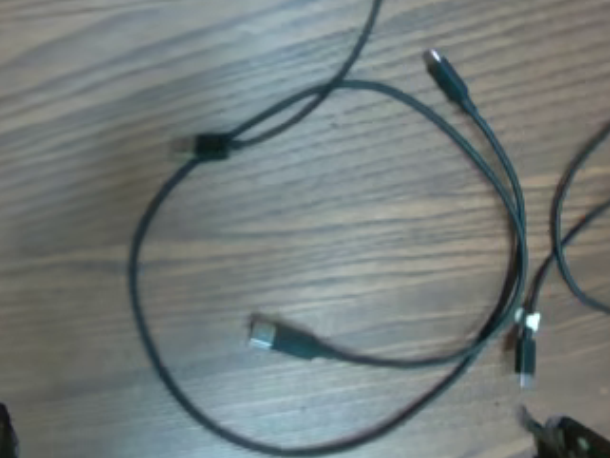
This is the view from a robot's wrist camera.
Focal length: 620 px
[request] Report the point-to-point distance between point (202,86) and point (377,14). [cm]
[reply] I get 10.2 centimetres.
[request] Report the point-to-point distance between point (502,152) and point (303,171). [cm]
[reply] I get 11.4 centimetres.
[request] Report the point-to-point distance between point (59,33) and point (56,173). [cm]
[reply] I get 7.2 centimetres.
[request] Tell me if point (379,403) is nearer to the camera than 90 centimetres.
[reply] Yes
[request] Give me the depth of point (502,152). [cm]
[reply] Looks like 35.4 centimetres.
